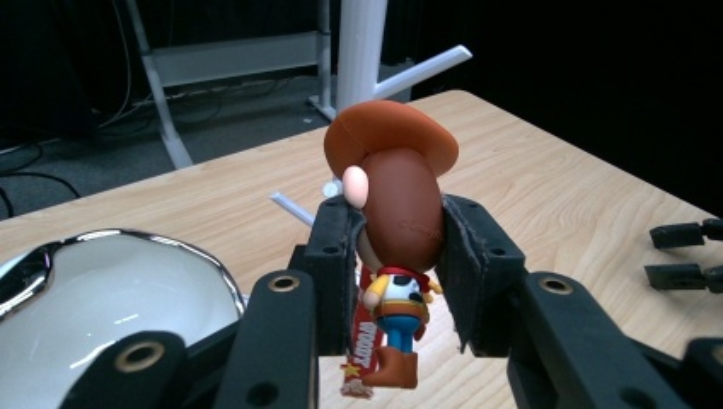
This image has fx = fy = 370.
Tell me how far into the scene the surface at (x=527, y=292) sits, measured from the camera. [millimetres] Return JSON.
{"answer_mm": 68}

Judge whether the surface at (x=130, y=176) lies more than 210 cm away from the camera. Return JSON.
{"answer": false}

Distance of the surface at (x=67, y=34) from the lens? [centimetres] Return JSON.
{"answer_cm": 145.8}

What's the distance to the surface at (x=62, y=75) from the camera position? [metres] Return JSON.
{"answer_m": 1.339}

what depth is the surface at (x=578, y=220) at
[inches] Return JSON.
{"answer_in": 16.5}

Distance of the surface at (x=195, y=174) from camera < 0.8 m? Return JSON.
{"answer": true}

